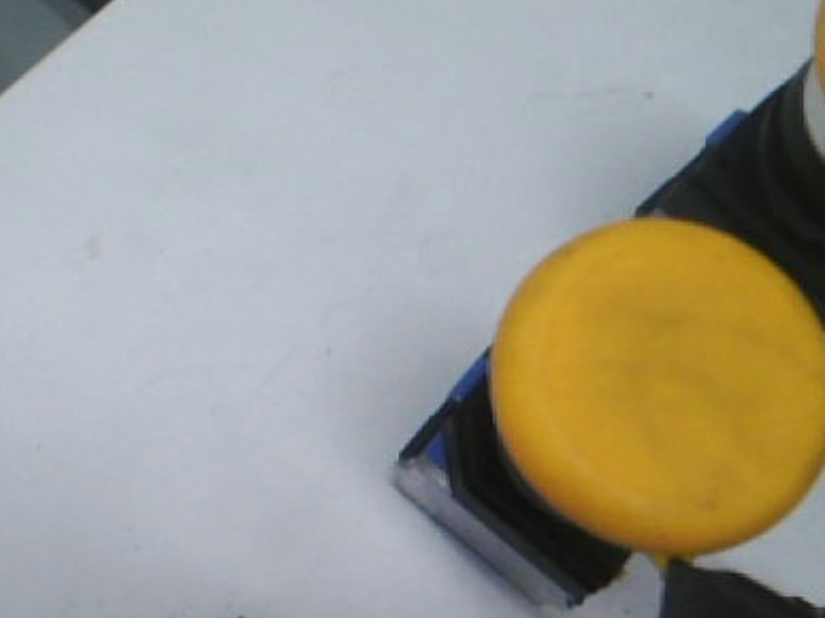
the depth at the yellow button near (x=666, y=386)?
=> About 4.5 in.
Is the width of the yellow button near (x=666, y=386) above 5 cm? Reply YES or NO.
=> NO
